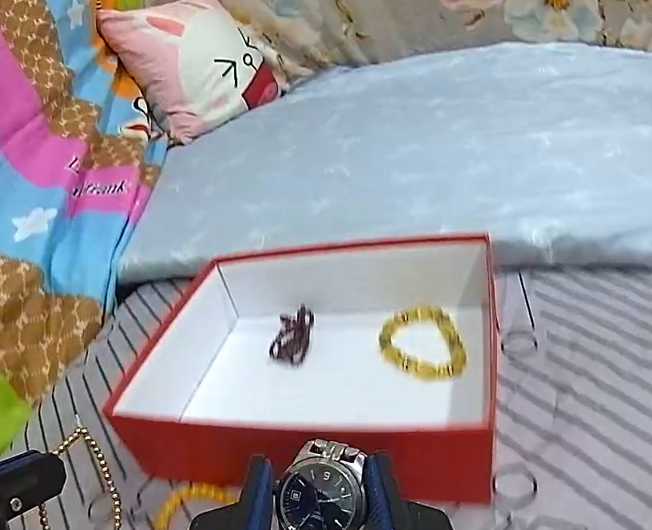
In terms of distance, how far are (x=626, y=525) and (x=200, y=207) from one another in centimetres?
55.5

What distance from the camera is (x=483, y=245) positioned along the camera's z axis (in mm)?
347

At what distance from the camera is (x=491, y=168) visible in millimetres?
517

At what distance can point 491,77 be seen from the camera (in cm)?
88.7

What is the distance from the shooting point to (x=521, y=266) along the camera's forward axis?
403mm

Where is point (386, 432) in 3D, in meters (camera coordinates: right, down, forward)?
(0.027, 0.075, 0.212)

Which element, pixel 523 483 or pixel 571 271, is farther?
pixel 571 271

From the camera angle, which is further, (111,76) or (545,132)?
(111,76)

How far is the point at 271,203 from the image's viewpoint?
0.56 metres

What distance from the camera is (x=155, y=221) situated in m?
0.61

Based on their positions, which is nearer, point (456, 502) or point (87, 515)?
point (456, 502)

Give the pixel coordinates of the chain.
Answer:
(86, 500)

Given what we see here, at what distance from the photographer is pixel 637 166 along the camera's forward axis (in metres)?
0.47

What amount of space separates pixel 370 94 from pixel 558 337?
2.367 feet

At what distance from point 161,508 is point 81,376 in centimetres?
20.7

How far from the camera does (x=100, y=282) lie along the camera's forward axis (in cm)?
52.6

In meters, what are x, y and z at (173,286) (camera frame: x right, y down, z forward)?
(-0.166, 0.020, 0.524)

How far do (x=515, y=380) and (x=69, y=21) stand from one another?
2.897ft

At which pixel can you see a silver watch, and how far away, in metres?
(322, 504), 0.106 metres
